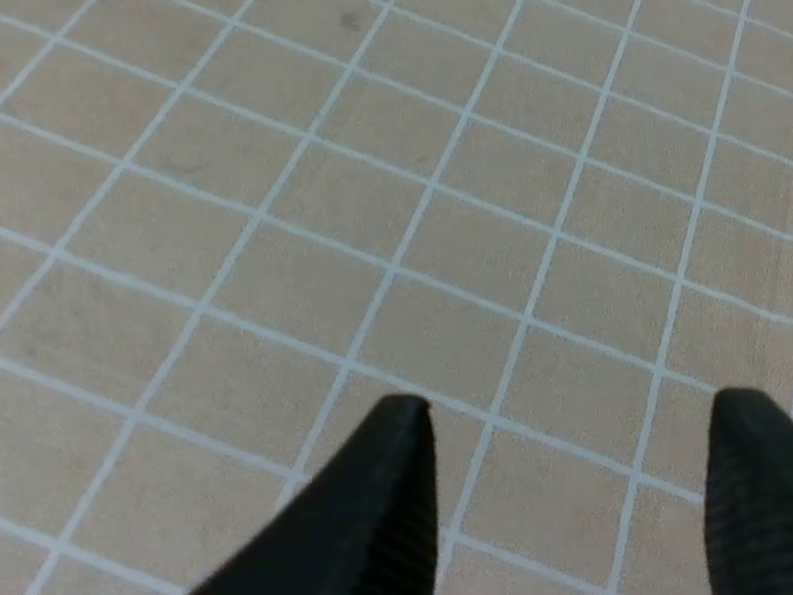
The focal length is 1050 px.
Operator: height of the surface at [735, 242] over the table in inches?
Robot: Its height is 0.0 in.
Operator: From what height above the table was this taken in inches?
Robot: The camera is at 11.8 in.
